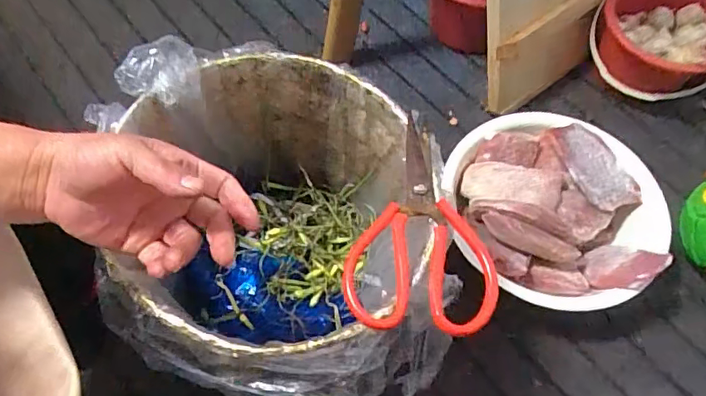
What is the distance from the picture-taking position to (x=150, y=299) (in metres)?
0.41

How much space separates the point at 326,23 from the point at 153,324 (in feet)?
2.37

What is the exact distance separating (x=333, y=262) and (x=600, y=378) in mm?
399

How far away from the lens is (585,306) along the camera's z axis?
27.26 inches

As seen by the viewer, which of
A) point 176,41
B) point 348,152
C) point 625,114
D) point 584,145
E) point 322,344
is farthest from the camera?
point 625,114

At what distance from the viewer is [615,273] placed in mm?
713

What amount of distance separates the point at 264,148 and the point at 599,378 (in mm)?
541

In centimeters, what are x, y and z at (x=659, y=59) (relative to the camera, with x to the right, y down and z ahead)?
(47.4, -21.6, 86.1)

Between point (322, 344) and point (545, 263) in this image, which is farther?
point (545, 263)

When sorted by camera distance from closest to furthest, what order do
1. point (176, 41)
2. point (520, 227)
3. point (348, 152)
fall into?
point (176, 41) < point (348, 152) < point (520, 227)

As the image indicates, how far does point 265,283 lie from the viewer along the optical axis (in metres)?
0.58

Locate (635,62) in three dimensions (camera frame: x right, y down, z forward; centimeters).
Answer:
(45.1, -21.7, 88.4)

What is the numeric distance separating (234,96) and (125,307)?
260 mm

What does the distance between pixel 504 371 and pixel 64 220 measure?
595 millimetres

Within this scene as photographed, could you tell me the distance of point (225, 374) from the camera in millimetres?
430

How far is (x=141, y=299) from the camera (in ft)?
1.36

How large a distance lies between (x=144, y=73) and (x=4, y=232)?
0.615ft

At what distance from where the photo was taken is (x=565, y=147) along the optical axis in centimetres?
80.6

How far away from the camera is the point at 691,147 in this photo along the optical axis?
0.97m

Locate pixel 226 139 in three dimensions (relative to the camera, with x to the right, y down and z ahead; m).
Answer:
(-0.156, -0.072, 0.644)

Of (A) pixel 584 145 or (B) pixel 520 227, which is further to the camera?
(A) pixel 584 145

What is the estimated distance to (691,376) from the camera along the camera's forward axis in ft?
2.43

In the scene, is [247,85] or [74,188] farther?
[247,85]
